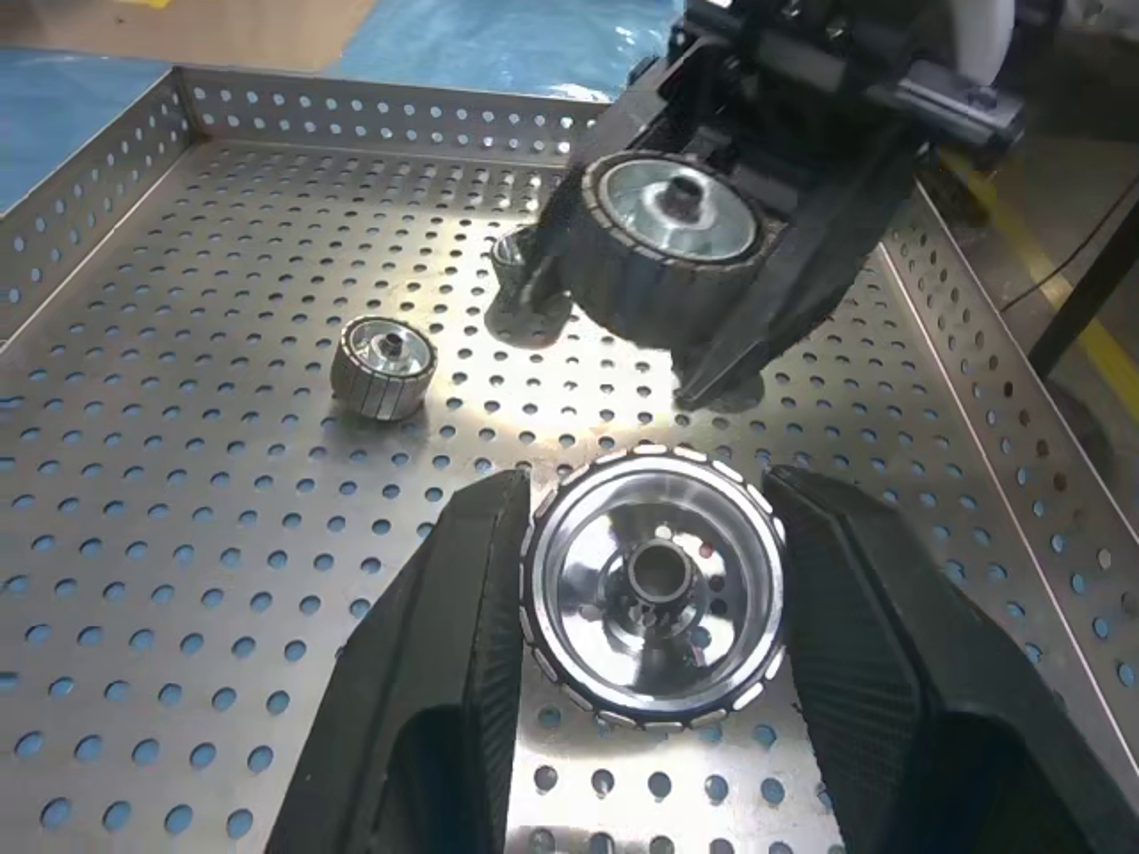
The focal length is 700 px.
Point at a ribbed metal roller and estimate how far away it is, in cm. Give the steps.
Pixel: (385, 360)
Edge pixels: (337, 353), (428, 384)
Apparent size = √((428 - 337)² + (384 - 353)²) = 96 px
Actual size ≈ 3.3 cm
Depth = focal length · actual size / apparent size = 700 · 3.3 / 96 = 24.1 cm
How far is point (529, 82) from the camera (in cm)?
48.3
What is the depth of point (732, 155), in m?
0.164
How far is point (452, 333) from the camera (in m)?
0.300
